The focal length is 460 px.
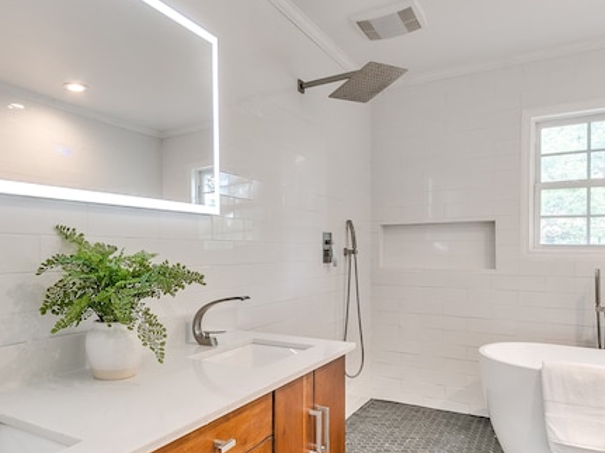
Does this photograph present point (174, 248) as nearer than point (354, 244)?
Yes

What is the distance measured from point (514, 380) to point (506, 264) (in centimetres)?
112

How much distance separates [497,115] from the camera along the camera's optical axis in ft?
11.4

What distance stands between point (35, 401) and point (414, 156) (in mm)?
3204

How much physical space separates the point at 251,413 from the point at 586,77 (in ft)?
10.6

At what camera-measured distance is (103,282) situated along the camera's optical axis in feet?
4.15

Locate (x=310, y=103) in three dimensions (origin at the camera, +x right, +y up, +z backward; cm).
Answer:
(4, 77, -294)

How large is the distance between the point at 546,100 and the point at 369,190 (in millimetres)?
1369

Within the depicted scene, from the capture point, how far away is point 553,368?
2312mm

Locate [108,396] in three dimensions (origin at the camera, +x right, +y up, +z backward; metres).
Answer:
(-0.51, -0.44, -1.14)

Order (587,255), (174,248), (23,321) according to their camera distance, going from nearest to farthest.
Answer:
(23,321) < (174,248) < (587,255)

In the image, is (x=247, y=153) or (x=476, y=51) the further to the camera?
(x=476, y=51)

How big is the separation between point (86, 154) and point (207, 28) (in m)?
0.90

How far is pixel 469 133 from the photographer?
3.55 metres

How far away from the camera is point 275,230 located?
2527 millimetres

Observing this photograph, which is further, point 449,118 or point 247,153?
point 449,118

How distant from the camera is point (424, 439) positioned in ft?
9.68

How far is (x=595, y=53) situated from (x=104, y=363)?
139 inches

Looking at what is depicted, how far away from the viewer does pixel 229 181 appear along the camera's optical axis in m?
2.15

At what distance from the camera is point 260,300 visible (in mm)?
2371

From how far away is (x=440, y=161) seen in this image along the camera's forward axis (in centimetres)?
362

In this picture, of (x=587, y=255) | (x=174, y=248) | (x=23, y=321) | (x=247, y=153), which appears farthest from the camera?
(x=587, y=255)

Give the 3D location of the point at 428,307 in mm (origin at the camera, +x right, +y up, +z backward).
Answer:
(974, -642, -3598)
